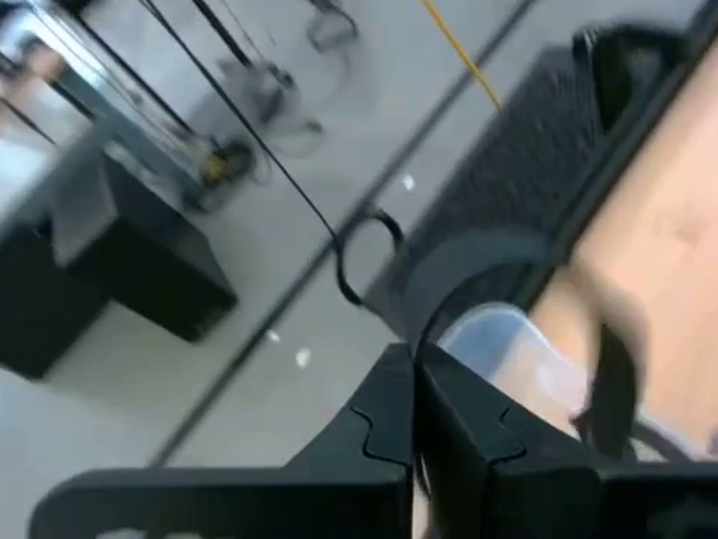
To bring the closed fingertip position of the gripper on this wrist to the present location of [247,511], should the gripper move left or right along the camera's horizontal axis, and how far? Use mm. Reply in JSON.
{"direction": "left", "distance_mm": 19}

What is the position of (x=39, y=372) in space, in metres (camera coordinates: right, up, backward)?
(-1.415, -0.454, -2.134)

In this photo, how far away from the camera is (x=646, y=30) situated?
358 millimetres

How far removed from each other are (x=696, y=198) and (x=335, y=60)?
246.1 centimetres

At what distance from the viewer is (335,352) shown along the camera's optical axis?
1454 millimetres

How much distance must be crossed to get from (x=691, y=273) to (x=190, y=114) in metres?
3.021

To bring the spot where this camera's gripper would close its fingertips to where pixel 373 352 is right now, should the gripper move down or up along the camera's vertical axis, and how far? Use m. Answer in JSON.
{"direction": "down", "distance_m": 0.218}

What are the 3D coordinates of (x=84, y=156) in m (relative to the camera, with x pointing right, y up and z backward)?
(-1.053, 0.433, -1.858)

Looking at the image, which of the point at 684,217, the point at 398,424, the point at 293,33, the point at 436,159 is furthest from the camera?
the point at 293,33

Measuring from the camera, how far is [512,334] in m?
0.244

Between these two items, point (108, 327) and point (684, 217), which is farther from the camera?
point (108, 327)

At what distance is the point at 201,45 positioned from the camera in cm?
318.2

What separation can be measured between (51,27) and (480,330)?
99.89 inches

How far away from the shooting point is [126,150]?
221.6 centimetres

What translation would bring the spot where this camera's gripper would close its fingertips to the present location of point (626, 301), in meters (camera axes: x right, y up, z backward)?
(0.153, 0.000, -0.184)

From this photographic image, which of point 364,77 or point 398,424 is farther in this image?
point 364,77

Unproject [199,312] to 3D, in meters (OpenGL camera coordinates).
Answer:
(-0.561, -0.150, -1.708)

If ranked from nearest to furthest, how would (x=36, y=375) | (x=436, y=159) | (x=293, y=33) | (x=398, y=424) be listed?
(x=398, y=424) → (x=436, y=159) → (x=36, y=375) → (x=293, y=33)

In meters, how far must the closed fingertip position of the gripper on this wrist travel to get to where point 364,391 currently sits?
0.031

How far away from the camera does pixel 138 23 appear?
116.71 inches

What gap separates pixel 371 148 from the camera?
1937 millimetres

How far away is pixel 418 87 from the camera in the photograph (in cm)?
202.2

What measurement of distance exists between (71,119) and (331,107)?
1.167 metres

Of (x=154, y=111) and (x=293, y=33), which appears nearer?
(x=154, y=111)

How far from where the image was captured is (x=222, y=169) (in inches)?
94.92

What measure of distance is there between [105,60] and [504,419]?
2.625 metres

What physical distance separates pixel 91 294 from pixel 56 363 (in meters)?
0.357
